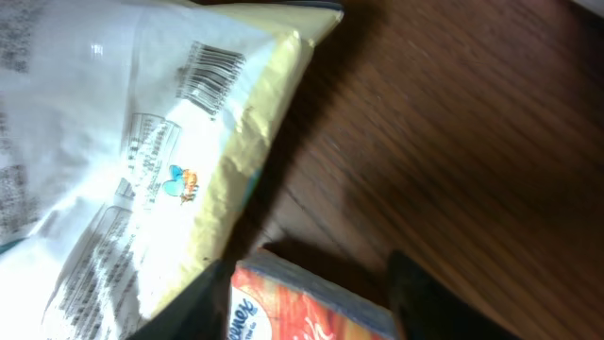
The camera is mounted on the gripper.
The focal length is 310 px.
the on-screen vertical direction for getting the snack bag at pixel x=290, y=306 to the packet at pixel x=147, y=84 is up
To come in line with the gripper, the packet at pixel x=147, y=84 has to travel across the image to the right.
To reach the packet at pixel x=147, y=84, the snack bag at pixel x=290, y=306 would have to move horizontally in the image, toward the left.
